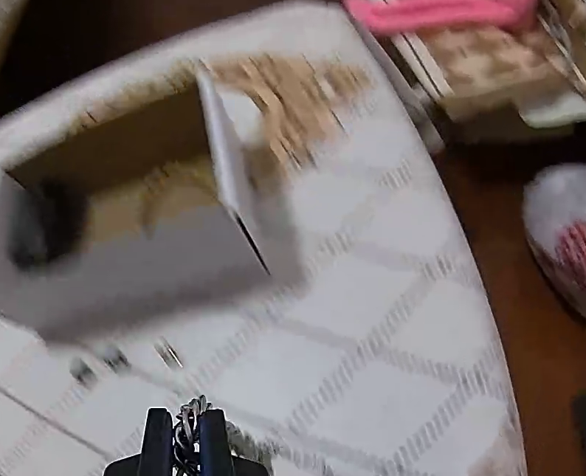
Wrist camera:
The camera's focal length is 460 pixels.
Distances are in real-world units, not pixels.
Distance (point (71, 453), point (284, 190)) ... 22.8 cm
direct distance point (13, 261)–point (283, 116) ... 23.1 cm
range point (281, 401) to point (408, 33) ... 69.4 cm
